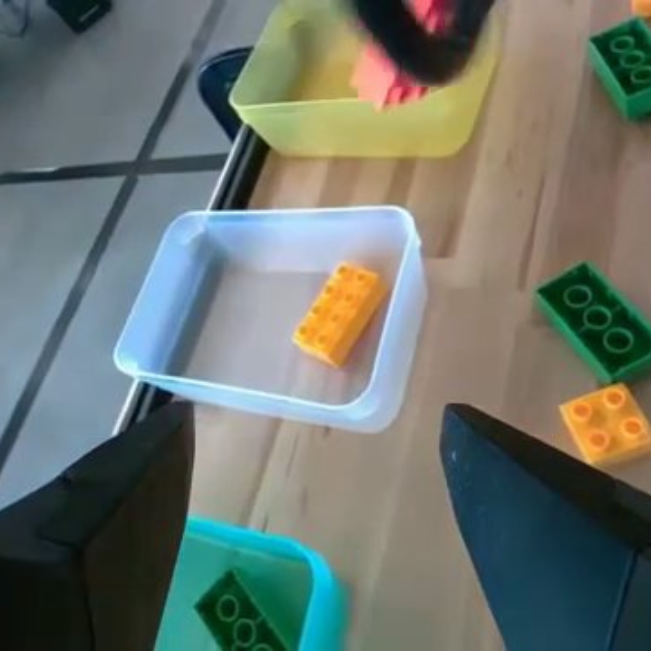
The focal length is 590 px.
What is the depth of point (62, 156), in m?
2.517
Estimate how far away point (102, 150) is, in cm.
238.0
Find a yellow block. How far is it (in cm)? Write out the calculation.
Position in the image: (339, 311)
Opposite edges: (313, 357), (369, 270)
Size in the image = √((369 − 313)² + (357 − 270)²) = 103 px
Physical size ≈ 6.7 cm
Distance = focal length × physical size / size in the image = 590 × 6.7 / 103 = 38.4 cm
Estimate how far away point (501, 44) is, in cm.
45.6
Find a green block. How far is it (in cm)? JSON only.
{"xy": [234, 606], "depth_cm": 32.6}
